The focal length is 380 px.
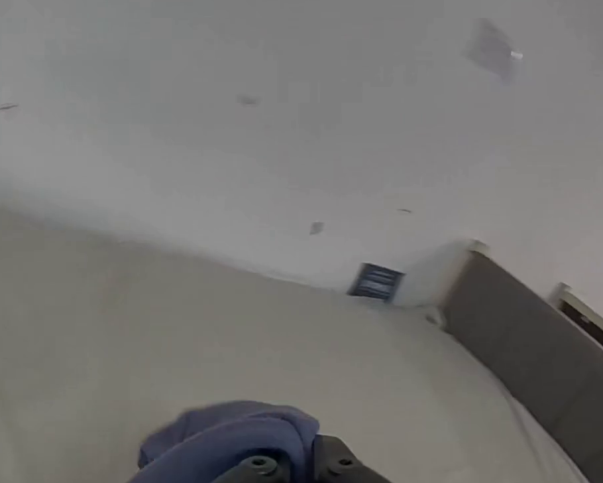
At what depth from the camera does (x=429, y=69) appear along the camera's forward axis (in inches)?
41.90

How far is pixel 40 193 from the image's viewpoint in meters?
0.89

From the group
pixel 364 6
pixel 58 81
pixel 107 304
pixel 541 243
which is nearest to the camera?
pixel 107 304

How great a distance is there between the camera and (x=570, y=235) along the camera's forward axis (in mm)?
1566

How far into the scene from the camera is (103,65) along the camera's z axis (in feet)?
2.71

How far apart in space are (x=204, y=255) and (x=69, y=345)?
59.2 centimetres

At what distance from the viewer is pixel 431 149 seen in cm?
118.1

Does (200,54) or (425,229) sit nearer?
(200,54)

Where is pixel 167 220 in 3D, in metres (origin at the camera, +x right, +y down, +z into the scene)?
(-0.383, -0.064, 1.037)

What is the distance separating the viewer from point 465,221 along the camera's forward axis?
133.8cm

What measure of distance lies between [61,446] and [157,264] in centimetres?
58.9

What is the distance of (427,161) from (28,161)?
121.2 centimetres

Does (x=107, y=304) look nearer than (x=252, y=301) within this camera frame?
Yes

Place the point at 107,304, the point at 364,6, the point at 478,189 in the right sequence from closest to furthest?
the point at 107,304 < the point at 364,6 < the point at 478,189

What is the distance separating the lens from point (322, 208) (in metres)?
1.16

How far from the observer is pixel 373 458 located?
58.8cm

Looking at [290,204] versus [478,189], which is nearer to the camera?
[290,204]

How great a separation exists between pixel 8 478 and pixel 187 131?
876mm

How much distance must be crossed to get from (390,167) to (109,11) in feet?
3.06

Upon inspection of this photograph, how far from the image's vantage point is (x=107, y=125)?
2.921ft

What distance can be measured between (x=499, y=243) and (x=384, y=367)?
88.4cm

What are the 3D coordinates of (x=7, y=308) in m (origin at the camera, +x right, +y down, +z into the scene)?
(-0.523, 0.108, 0.531)

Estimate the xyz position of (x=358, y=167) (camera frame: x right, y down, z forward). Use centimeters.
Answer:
(17.5, -22.8, 114.0)
